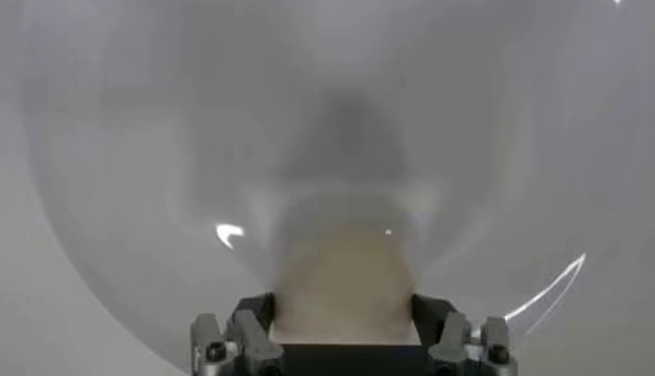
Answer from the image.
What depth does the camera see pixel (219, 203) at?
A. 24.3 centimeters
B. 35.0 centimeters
A
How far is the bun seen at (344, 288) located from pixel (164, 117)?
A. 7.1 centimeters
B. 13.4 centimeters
B
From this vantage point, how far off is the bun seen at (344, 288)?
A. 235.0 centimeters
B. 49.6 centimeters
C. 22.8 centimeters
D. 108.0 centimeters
C
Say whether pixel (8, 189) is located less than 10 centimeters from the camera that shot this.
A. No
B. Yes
A
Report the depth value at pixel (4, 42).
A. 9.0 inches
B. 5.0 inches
A
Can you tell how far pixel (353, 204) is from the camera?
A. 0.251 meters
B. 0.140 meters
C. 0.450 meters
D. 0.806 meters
A
